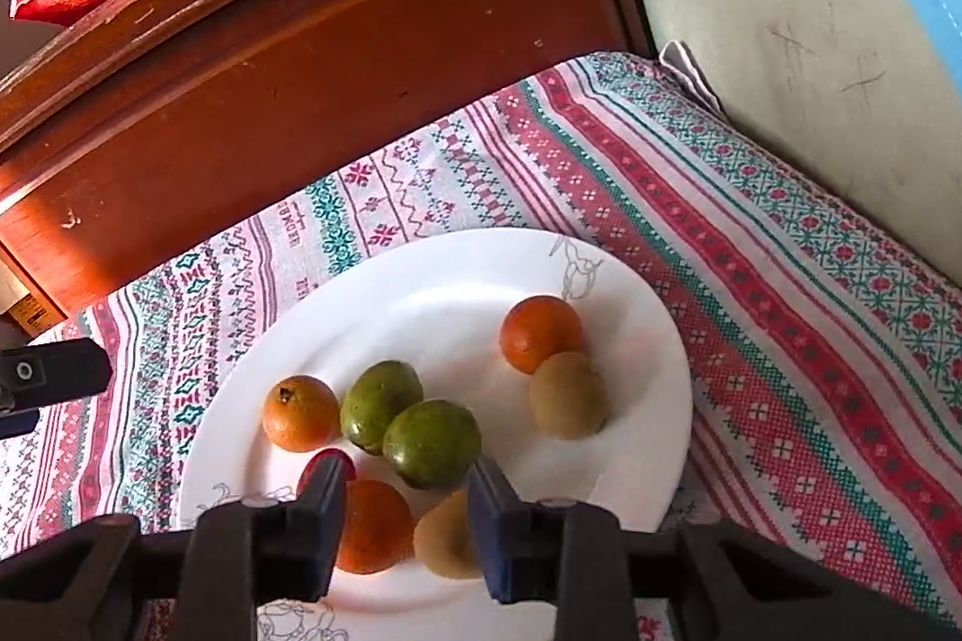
To fit around the brownish-green fruit @ <566, 387>, the fingers should spread 1.0 in.
In this image, the depth of the brownish-green fruit @ <566, 387> is roughly 8.0 in.
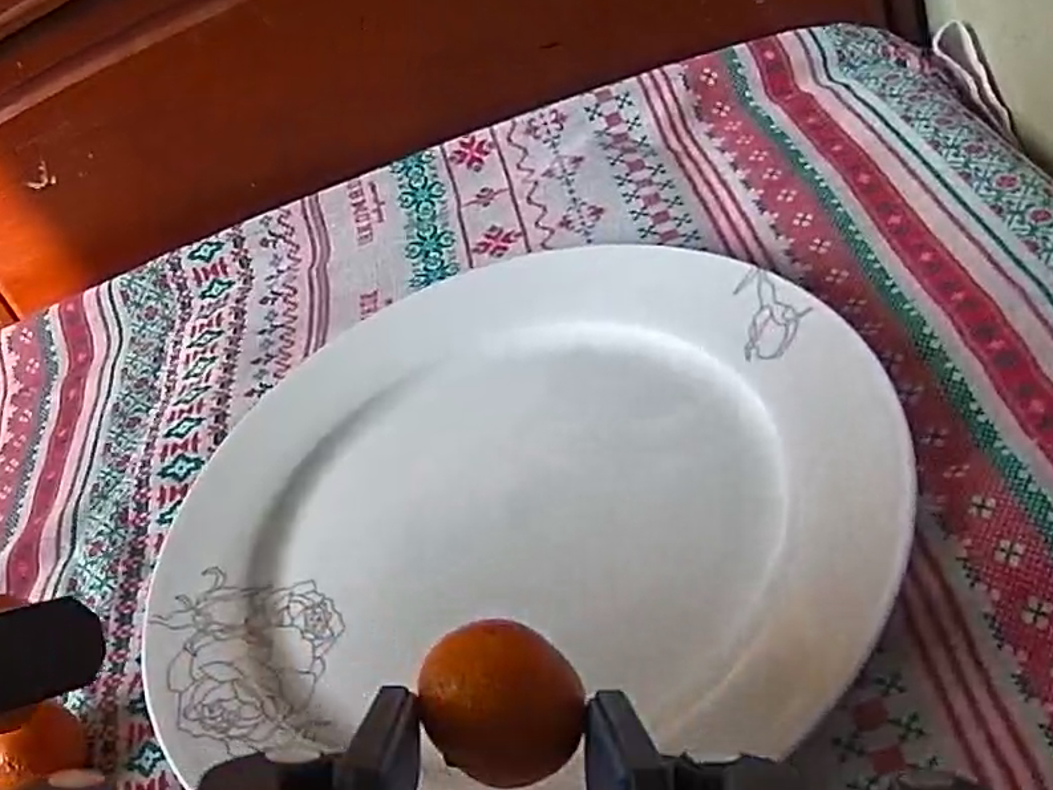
To fit around the brown fruit @ <498, 692>, the fingers should spread 1.0 in.
In this image, the depth of the brown fruit @ <498, 692> is roughly 5.4 in.
